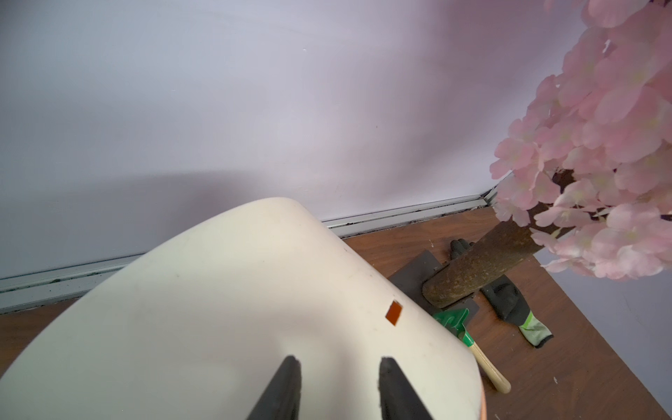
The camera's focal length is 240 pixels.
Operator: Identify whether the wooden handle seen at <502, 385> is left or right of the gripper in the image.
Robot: right
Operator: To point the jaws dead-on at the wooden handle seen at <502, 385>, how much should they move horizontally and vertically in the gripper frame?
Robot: 26.7 centimeters to the right; 29.1 centimeters down
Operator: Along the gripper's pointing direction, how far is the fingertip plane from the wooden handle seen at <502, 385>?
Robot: 16.7 centimeters
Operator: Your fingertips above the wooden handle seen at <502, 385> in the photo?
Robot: yes
